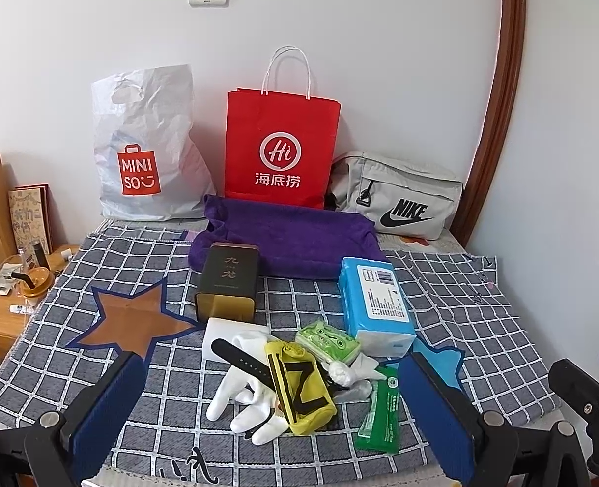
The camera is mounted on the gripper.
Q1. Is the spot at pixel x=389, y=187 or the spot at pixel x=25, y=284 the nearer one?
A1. the spot at pixel x=25, y=284

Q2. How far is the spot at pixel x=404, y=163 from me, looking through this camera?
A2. 69.0 cm

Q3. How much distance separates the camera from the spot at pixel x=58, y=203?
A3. 68.6 cm

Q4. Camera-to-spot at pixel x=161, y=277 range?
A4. 45.8 cm

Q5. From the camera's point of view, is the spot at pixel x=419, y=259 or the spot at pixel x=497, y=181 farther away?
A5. the spot at pixel x=497, y=181

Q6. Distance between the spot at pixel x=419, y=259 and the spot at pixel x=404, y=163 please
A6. 23.4 cm

